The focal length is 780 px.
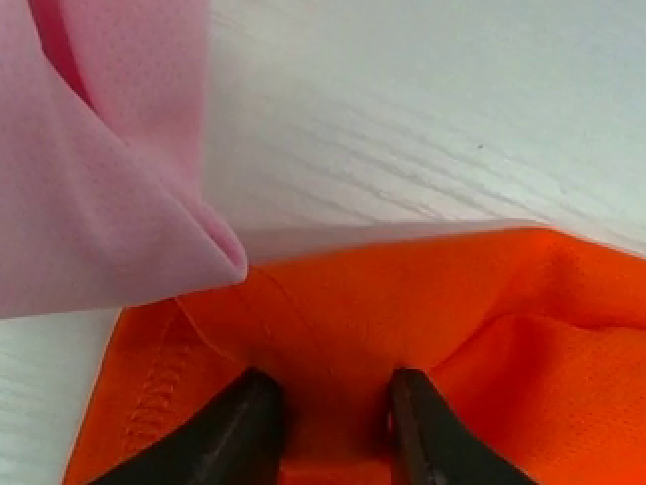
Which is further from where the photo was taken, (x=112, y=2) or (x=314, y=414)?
(x=314, y=414)

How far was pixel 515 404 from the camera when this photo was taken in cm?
15.6

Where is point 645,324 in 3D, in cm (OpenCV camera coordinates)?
(7.1, 1.8, 16.7)

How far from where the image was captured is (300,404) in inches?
5.67

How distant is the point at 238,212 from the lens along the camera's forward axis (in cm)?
14.9

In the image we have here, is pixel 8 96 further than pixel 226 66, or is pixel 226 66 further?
pixel 226 66

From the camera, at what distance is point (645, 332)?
0.540 ft

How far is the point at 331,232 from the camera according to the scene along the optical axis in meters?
0.154

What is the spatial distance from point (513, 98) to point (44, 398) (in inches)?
4.26

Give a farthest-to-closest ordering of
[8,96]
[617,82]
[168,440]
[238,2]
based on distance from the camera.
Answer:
[617,82] > [238,2] > [168,440] > [8,96]

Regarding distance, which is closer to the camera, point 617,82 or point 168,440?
point 168,440

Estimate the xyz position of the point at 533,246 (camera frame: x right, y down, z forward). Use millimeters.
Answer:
(43, 1, 157)

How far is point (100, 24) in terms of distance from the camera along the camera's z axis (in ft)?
0.295

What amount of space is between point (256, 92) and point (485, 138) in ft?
0.154

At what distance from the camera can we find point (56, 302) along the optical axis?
0.318ft

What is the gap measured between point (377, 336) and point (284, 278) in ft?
0.068

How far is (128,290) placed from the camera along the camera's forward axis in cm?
9.9

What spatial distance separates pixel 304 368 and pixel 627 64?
9.1cm

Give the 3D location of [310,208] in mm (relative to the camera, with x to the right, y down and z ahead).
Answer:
(-2, -6, 152)

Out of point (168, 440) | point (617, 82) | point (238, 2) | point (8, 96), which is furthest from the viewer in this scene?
point (617, 82)

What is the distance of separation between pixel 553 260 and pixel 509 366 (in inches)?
0.93

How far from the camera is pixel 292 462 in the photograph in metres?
0.148
